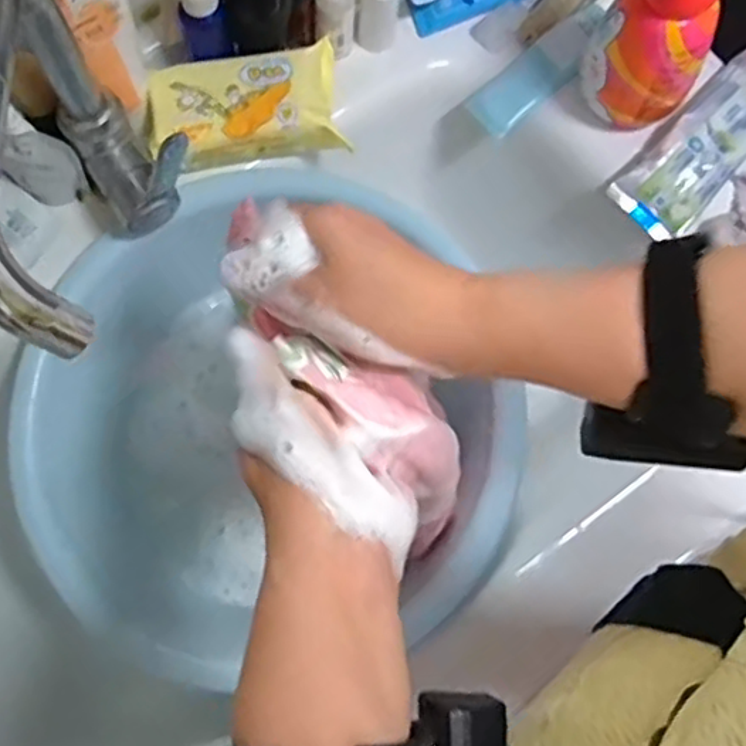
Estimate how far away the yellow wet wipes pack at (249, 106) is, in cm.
54.2
